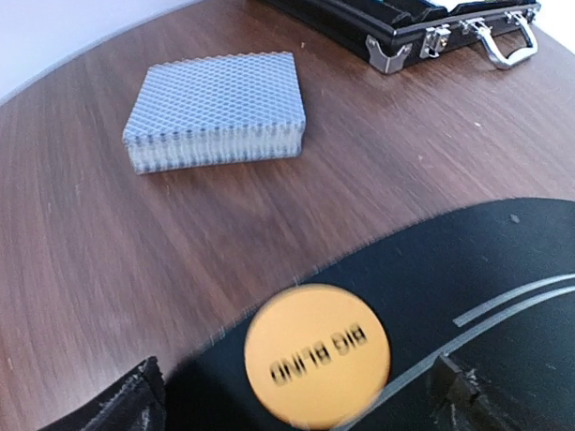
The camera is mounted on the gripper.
Between the orange disc seen at (315, 357) and point (542, 212), the one that lies farther from the camera is point (542, 212).
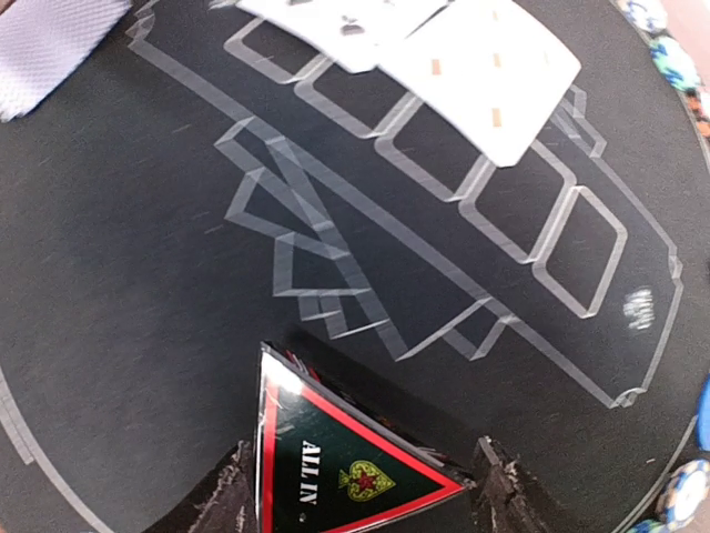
Between the triangle marker seen at (333, 472) and point (463, 181), the one that lies farther from the camera is point (463, 181).
